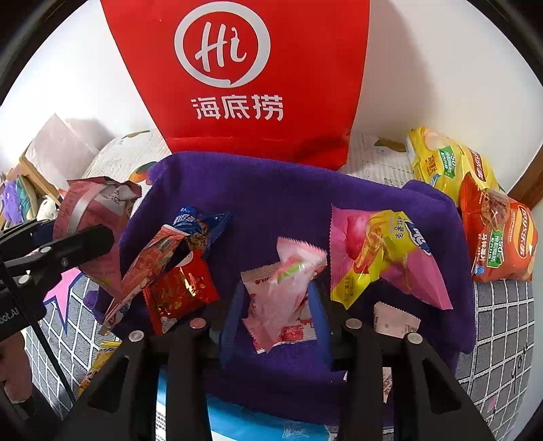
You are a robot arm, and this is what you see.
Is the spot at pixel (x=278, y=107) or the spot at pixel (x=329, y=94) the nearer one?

spot at pixel (x=329, y=94)

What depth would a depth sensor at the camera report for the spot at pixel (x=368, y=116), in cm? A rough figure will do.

25

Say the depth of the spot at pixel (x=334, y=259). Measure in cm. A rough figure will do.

17

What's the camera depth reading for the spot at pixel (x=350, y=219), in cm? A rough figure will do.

18

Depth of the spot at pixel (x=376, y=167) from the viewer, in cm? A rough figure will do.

24

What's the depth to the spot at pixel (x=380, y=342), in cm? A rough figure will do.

7

